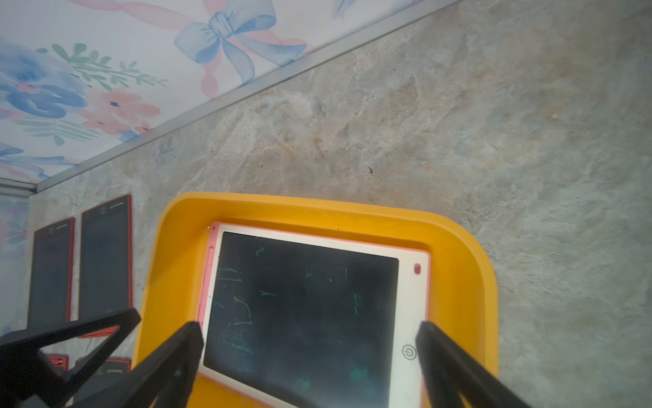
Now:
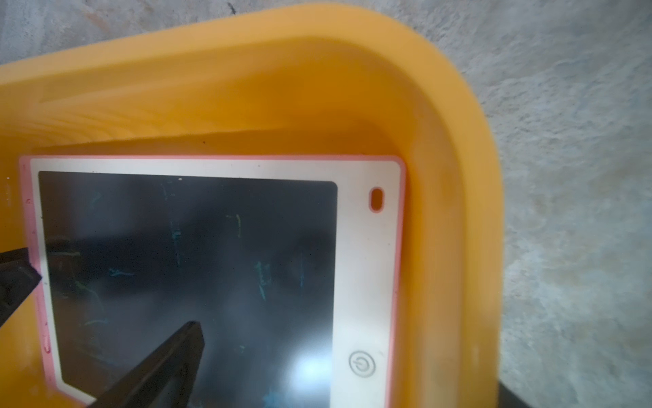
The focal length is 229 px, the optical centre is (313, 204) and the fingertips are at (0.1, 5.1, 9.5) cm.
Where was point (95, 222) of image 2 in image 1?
[256, 263]
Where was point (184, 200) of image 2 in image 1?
[316, 257]
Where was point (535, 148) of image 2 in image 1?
[536, 293]
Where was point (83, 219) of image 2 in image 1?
[247, 261]
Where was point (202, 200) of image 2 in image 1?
[326, 259]
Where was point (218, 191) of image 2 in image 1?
[336, 256]
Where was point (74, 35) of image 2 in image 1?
[272, 153]
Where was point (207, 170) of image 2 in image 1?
[332, 245]
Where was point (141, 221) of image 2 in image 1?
[288, 266]
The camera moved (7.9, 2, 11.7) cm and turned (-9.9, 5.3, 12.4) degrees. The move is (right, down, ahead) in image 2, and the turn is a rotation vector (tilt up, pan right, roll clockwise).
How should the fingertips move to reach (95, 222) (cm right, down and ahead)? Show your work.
Match in image 1: (256, 263)
Lens distortion: small
Without the rotation = (256, 263) rotated by (9.9, -5.3, -12.4) degrees = (245, 236)
Disparity in x = 245 − 95 = 150 px
Pixels from centre = 245 − 313 = -68 px
Depth = (focal length × move right − pixels from centre × move ahead) / disparity = (229 × 7.9 − (-68) × 11.7) / 150 = (1809.1 − (-795.6)) / 150 = 2604.7 / 150 = 17.4 cm
Right of the camera = (x − centre x) × depth / focal length = (95 − 313) × 17.4 / 229 = -16.6 cm
Down from the camera = (y − centre y) × depth / focal length = (222 − 204) × 17.4 / 229 = 1.4 cm
From the fingertips = (right, down, depth) − fingertips = (-16.6, 1.4, 17.4) − (0.1, 5.1, 9.5) = (-16.7, -3.7, 7.9) cm
Between the fingers? no
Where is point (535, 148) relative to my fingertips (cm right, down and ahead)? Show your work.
Match in image 1: (536, 293)
Lens distortion: small, but non-square pixels can throw off triangulation
Estimated depth ≈ 11.2 cm
Right of the camera ≈ 10.9 cm
Down from the camera ≈ -2.5 cm
From the fingertips = (right, down, depth) − fingertips = (10.9, -2.5, 11.2) − (0.1, 5.1, 9.5) = (10.8, -7.6, 1.7) cm
Between the fingers? no
